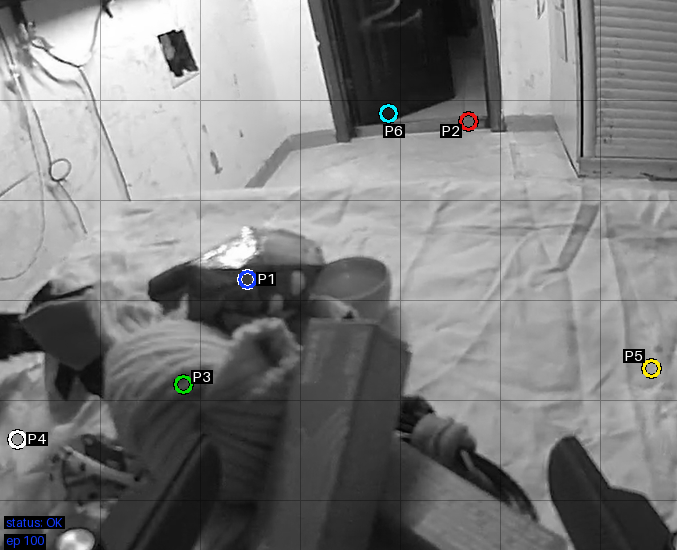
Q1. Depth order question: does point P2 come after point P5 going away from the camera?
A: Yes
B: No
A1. A

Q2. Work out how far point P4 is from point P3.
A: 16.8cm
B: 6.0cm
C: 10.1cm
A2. A

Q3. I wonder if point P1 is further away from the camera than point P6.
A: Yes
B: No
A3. B

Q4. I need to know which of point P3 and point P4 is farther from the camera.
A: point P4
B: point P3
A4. A

